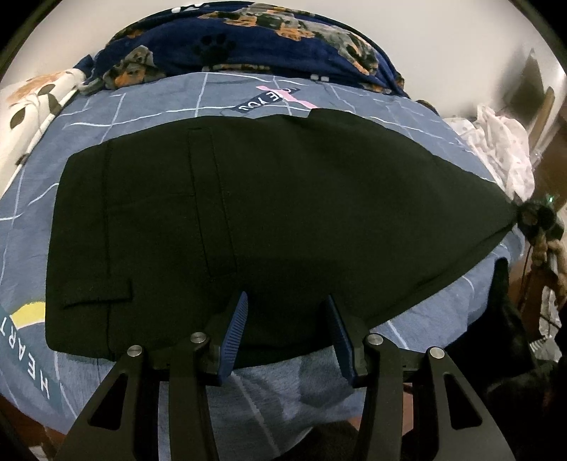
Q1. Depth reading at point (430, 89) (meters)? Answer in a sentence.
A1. It's about 0.628 metres away.

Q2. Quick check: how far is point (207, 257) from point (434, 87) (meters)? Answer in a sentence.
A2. It comes to 1.114 metres.

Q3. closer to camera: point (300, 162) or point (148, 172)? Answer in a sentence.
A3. Point (148, 172) is in front.

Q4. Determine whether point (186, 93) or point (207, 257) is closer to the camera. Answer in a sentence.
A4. Point (207, 257) is closer to the camera.

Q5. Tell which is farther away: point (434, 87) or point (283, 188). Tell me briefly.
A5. Point (434, 87), I'd say.

